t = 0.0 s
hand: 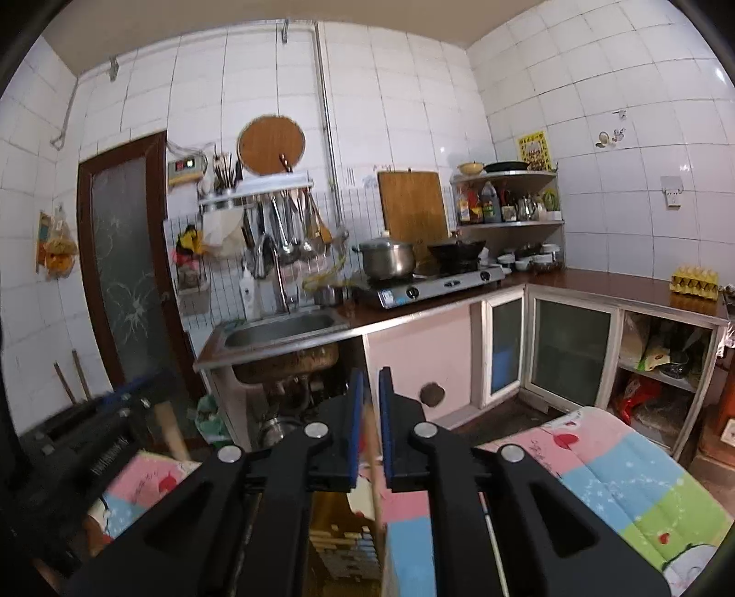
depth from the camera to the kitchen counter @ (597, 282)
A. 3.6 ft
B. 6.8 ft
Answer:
A.
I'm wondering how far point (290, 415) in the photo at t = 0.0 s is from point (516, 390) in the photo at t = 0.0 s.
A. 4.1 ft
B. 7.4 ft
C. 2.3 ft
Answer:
A.
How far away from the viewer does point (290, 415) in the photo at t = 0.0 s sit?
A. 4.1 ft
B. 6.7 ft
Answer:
A.
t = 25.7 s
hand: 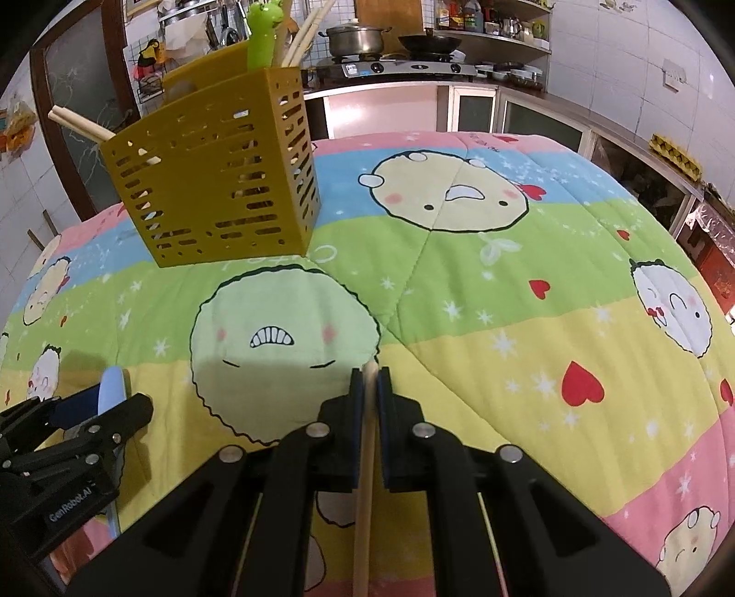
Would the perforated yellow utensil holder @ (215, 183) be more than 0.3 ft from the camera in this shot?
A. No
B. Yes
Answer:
B.
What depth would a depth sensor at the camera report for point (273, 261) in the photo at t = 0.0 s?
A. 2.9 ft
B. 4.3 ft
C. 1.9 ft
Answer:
B.
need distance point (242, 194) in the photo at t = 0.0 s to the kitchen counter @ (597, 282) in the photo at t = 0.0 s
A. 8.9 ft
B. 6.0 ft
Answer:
B.
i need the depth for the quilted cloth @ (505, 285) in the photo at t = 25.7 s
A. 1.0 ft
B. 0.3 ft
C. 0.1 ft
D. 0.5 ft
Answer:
D.
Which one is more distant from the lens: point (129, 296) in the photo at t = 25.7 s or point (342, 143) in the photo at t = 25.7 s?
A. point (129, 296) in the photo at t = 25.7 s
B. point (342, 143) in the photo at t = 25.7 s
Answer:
B.
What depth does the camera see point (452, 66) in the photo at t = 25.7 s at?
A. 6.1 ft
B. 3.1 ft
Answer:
B.
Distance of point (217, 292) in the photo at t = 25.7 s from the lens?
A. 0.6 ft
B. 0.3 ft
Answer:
A.
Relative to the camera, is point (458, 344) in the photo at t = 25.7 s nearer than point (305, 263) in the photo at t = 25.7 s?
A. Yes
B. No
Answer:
A.
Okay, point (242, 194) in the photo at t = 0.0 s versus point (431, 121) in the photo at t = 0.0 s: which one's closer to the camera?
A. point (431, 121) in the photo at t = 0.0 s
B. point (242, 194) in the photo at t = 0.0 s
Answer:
B.
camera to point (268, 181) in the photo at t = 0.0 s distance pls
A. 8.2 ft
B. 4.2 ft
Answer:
B.
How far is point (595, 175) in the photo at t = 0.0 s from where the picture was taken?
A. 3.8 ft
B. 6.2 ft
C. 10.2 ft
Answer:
A.
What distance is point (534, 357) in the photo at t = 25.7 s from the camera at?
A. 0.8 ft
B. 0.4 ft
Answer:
B.
